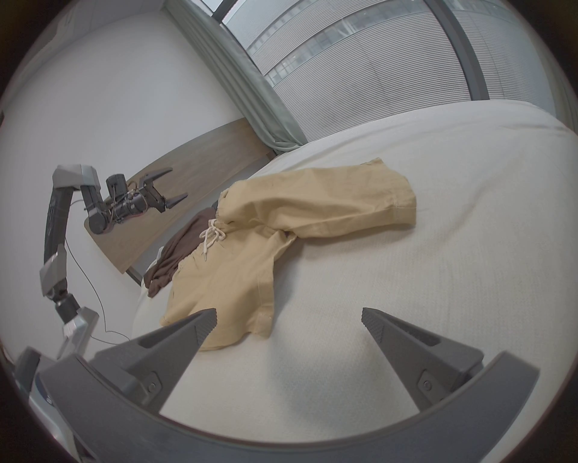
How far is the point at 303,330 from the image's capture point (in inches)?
4.32

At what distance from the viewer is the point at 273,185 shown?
31.3 cm

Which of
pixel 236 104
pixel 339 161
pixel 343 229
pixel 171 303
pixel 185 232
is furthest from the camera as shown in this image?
pixel 236 104

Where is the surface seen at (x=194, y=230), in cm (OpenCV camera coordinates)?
(-33.1, -0.5, 49.3)

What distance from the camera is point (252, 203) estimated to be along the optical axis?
25.4 centimetres

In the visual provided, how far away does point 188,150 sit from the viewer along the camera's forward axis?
2.837 feet

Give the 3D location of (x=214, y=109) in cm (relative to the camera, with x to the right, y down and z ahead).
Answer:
(-61.9, -101.9, 101.6)

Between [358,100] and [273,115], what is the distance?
0.646 metres

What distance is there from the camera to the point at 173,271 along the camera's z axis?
0.392 meters

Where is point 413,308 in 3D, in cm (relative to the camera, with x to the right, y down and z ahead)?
(8.2, 5.0, 7.9)

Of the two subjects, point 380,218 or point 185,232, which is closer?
point 380,218

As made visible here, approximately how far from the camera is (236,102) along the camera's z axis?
1.041m

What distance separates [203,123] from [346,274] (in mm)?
1401

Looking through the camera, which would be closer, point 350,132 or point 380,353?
point 380,353

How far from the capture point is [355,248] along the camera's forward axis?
14.5 centimetres

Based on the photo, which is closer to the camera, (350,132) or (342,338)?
(342,338)

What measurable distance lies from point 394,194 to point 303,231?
4.34 inches

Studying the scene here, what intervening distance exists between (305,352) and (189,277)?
30.0 centimetres

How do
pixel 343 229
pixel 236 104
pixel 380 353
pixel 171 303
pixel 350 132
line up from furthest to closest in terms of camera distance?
1. pixel 236 104
2. pixel 350 132
3. pixel 171 303
4. pixel 343 229
5. pixel 380 353

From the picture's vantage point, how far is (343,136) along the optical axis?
0.673 m

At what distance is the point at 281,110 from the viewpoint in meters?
1.031

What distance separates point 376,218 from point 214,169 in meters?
1.136

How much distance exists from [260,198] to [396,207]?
187 mm
